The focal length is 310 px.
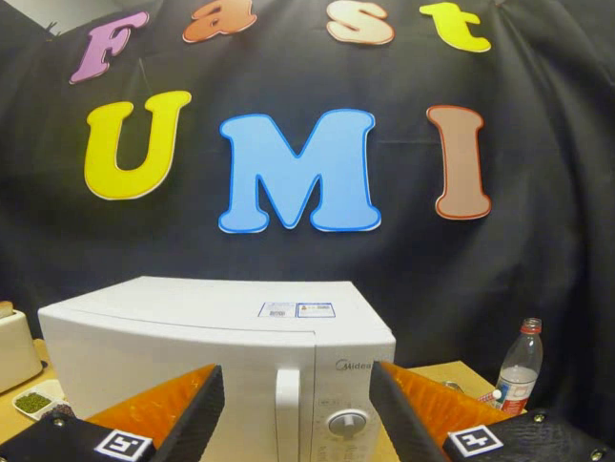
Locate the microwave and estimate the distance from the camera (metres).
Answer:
(246,399), 0.239 metres

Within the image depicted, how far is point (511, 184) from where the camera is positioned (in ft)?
1.884

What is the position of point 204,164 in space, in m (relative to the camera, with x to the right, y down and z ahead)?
(-0.227, -0.171, 0.655)

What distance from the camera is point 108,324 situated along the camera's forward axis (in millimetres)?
245

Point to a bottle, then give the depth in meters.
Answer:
(520,371), 0.282 meters

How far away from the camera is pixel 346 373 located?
0.238 meters

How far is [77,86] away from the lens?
26.21 inches

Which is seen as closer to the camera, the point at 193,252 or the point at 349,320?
the point at 349,320

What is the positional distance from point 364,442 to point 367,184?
52.1 cm

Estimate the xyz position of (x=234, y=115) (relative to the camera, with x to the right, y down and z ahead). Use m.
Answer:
(-0.165, -0.306, 0.656)

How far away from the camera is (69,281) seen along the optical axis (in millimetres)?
626

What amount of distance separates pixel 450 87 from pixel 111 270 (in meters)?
0.949

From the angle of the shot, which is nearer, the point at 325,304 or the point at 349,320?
the point at 349,320

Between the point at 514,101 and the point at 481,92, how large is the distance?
9.2 cm

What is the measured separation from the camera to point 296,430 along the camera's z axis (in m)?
0.233

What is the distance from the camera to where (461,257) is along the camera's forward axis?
23.35 inches

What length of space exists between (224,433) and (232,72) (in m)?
0.812

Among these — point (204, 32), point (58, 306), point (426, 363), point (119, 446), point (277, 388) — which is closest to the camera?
point (119, 446)

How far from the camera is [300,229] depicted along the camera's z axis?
0.639m
